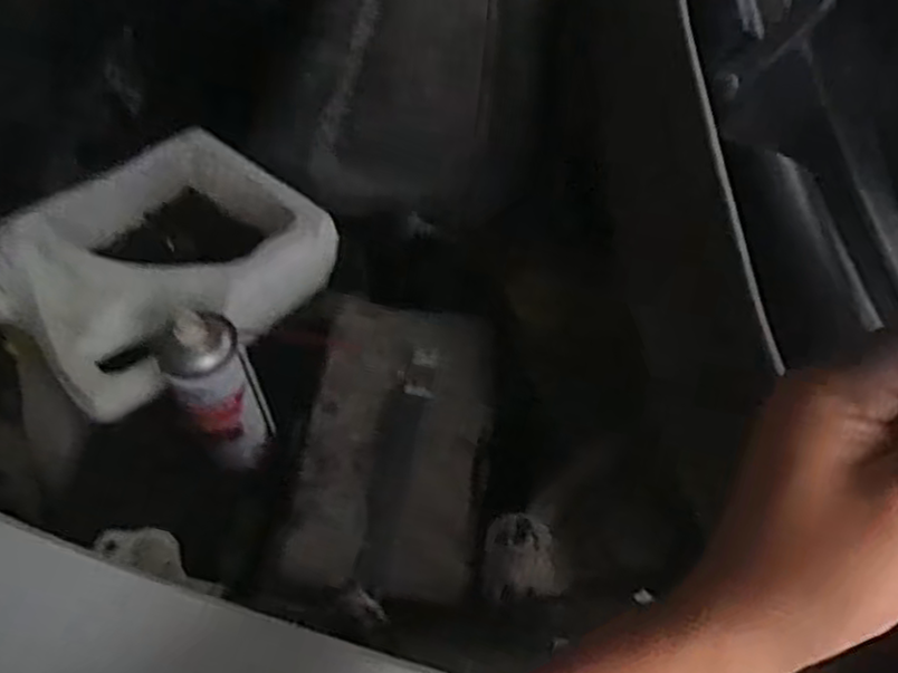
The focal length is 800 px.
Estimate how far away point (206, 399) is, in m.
0.604
